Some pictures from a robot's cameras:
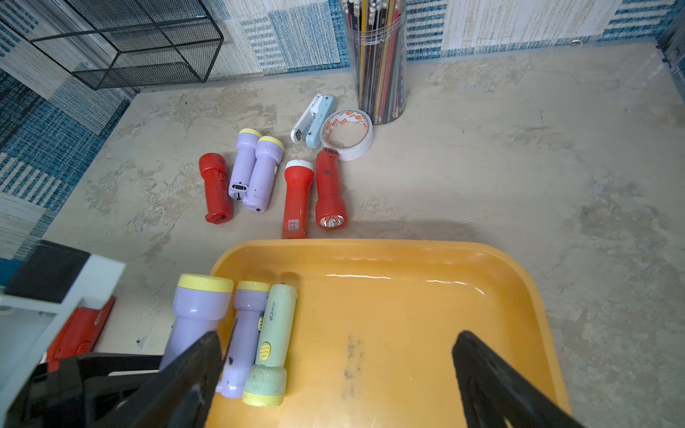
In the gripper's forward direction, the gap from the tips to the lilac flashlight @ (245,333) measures 14.1 centimeters.
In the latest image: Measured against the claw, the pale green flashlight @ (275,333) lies left.
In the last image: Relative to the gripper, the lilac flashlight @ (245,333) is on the left.
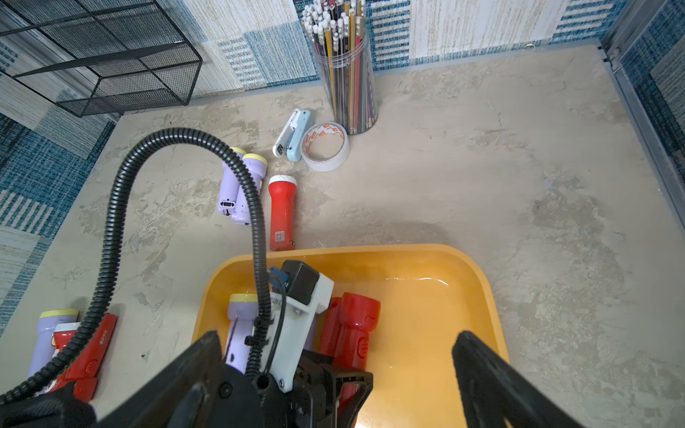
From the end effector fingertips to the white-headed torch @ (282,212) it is 32.0 centimeters.
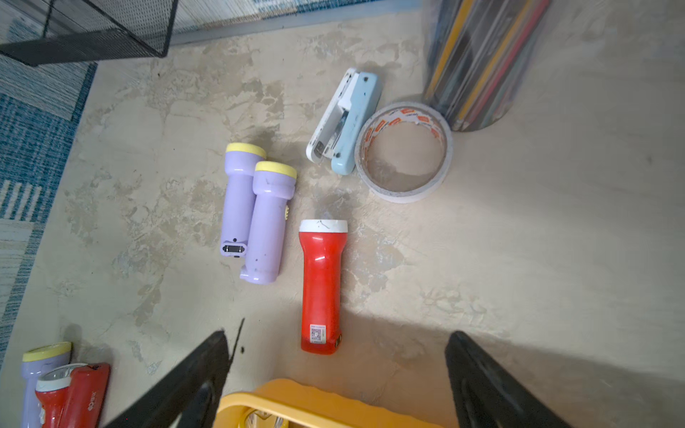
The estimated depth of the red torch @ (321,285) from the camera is 22.7 centimeters.
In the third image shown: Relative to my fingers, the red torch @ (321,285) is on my left.
